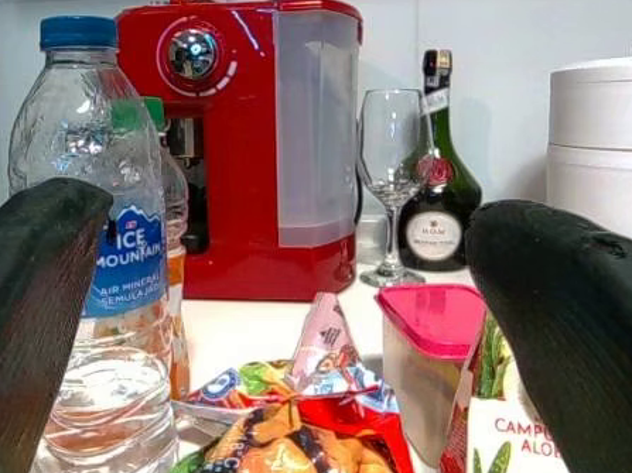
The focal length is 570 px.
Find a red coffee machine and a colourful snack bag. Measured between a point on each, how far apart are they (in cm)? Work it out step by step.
Red coffee machine: pixel (245, 150), depth ~ 52.7 cm
Colourful snack bag: pixel (290, 431), depth ~ 24.1 cm
Difference in the image plane ~ 12.4 cm
Depth difference = 52.7 - 24.1 = 28.6 cm
Distance = sqrt(difference in the image plane**2 + depth difference**2) = sqrt(12.4**2 + 28.6**2) = 31.2 cm
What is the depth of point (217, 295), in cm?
54.2
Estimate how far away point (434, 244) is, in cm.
60.0
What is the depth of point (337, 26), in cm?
53.7
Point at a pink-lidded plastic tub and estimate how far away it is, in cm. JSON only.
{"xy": [433, 356], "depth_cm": 26.5}
